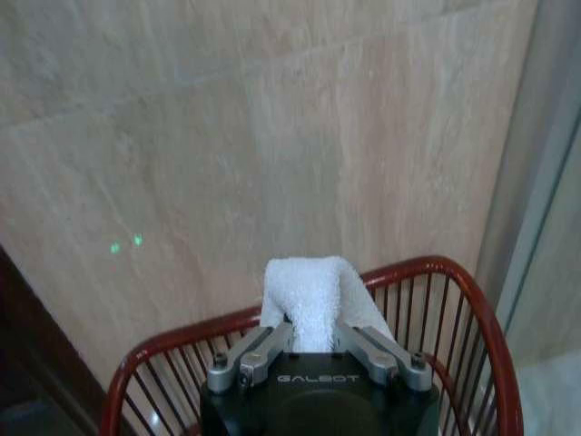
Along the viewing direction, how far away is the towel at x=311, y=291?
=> Its depth is about 20.3 centimetres.
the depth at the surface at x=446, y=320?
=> It's about 41.4 centimetres away.
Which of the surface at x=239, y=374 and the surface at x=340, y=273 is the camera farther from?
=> My answer is the surface at x=340, y=273.
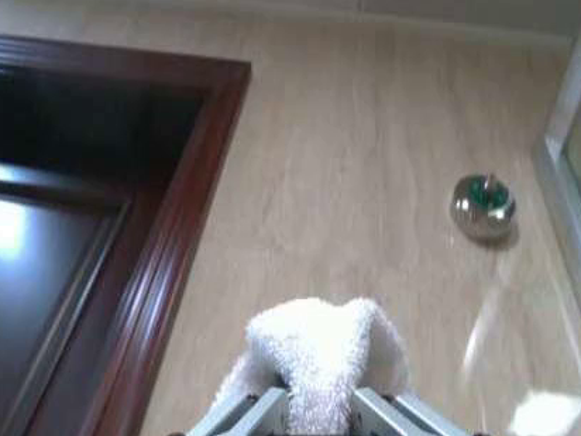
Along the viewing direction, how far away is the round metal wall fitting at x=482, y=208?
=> Its depth is about 68.4 centimetres.
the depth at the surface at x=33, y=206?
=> It's about 84.2 centimetres away.
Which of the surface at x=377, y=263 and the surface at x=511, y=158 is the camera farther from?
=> My answer is the surface at x=511, y=158.
